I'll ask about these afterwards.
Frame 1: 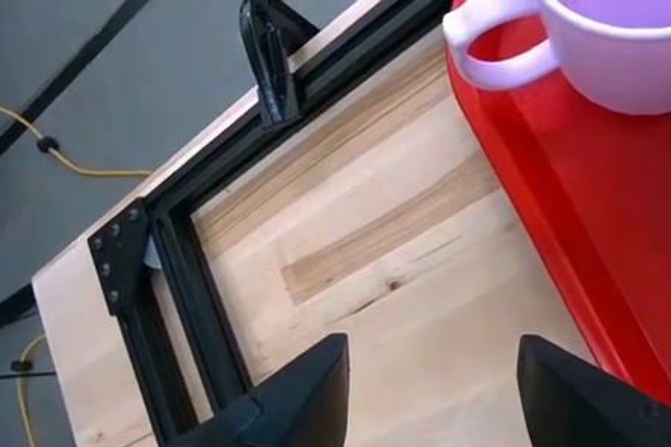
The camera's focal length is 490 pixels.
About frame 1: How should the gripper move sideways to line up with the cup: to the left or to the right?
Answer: right
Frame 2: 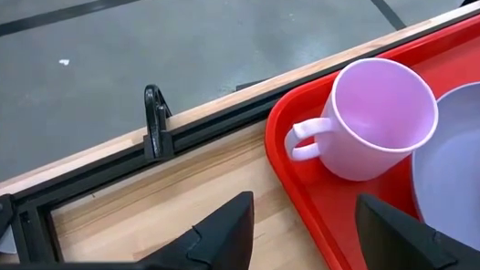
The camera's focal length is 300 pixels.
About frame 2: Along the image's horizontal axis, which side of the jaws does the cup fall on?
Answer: right
